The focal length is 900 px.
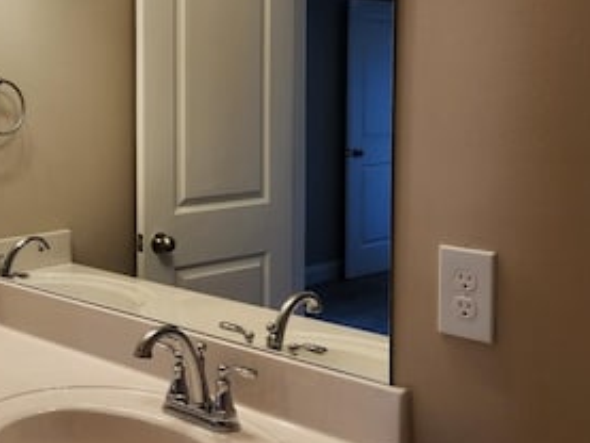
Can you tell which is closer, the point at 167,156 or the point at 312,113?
the point at 312,113

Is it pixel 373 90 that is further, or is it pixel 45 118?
pixel 45 118

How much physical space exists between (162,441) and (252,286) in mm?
293

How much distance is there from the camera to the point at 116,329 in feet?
5.47

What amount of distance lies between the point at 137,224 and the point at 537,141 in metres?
0.81

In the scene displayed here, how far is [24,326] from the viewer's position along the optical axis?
1836 millimetres

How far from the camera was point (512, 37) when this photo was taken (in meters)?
1.19

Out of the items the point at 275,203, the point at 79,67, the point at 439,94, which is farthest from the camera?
the point at 79,67

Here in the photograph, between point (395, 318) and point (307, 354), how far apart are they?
0.55 ft

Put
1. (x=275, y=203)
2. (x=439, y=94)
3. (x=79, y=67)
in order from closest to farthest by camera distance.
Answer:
(x=439, y=94) → (x=275, y=203) → (x=79, y=67)

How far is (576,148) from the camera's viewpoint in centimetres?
116

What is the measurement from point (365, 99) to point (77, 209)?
0.75 meters

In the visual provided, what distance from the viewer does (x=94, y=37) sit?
1.76 metres

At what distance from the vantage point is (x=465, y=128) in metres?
1.25

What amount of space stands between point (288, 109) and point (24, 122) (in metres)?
0.74

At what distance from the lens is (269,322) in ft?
4.92

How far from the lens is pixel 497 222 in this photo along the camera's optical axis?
1.24m

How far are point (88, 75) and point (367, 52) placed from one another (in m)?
0.69

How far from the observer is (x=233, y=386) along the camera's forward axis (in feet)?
4.89

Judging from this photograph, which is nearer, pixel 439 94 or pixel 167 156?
pixel 439 94

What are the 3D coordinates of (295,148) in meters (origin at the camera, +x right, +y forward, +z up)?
(0.00, 1.47, 0.12)

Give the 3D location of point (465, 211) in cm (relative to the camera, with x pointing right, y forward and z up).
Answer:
(22, 126, 2)

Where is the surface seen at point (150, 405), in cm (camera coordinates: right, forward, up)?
(-23, 147, -29)
